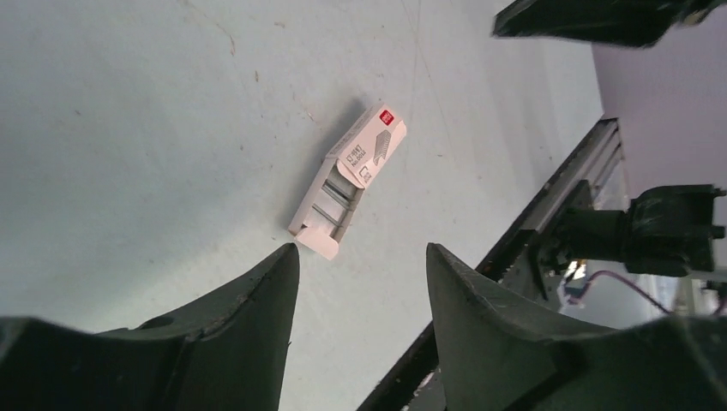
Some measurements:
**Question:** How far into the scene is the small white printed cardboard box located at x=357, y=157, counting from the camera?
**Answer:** 0.228 meters

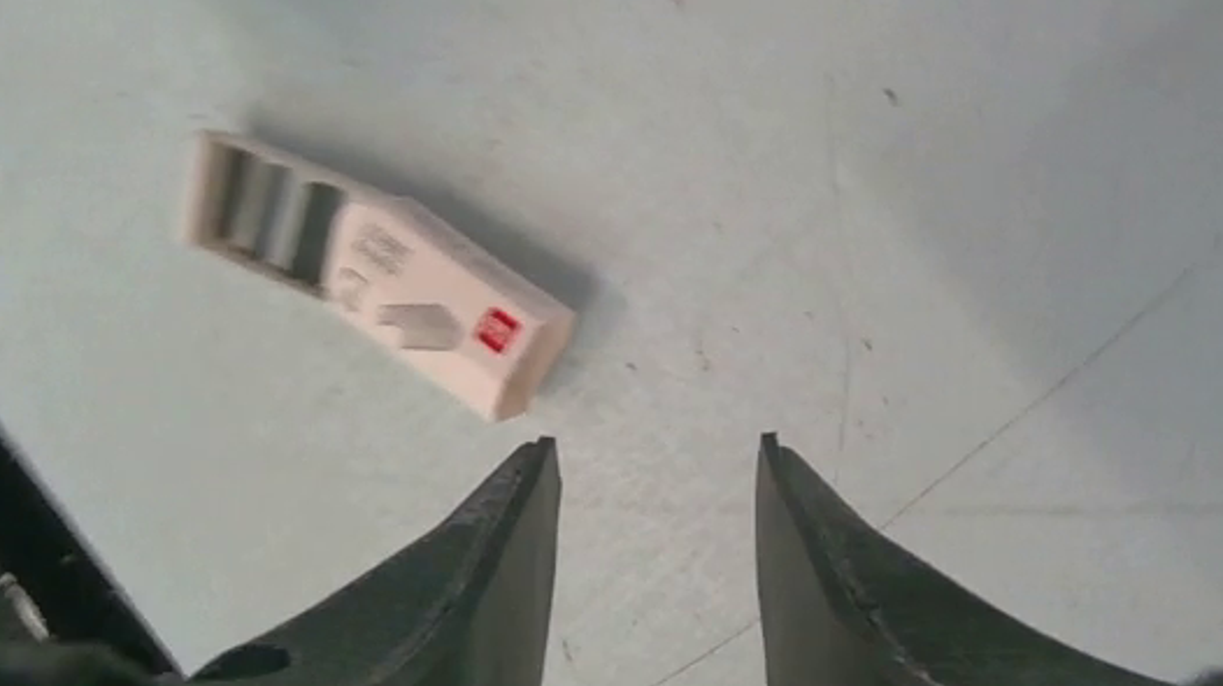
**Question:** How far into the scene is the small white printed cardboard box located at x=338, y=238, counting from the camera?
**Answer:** 0.238 meters

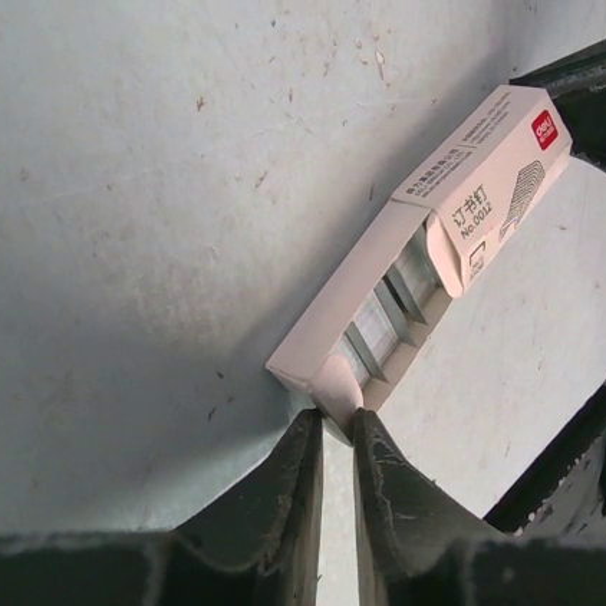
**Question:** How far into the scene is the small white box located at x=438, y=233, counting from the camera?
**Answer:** 0.147 meters

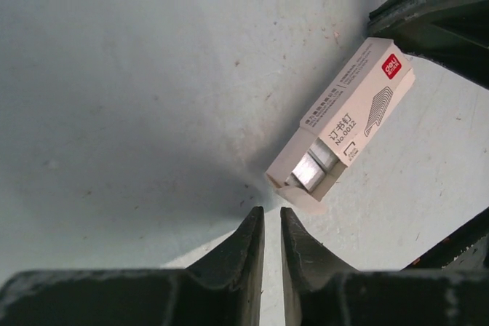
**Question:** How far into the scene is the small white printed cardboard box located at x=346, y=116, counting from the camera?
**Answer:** 0.137 meters

